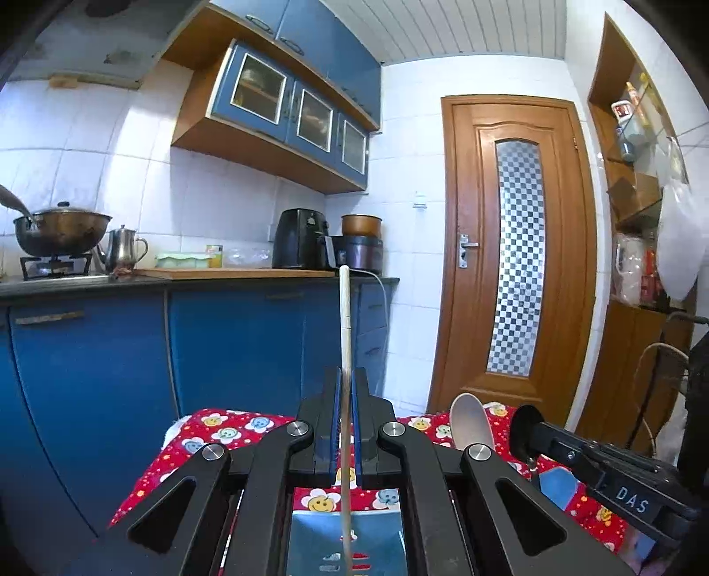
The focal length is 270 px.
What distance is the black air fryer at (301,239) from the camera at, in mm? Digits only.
1134

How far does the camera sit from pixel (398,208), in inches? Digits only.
59.2

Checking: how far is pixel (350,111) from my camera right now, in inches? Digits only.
49.6

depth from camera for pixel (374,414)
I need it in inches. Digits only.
3.5

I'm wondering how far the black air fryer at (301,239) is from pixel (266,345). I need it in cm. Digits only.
53.9

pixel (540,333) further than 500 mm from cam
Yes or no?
yes

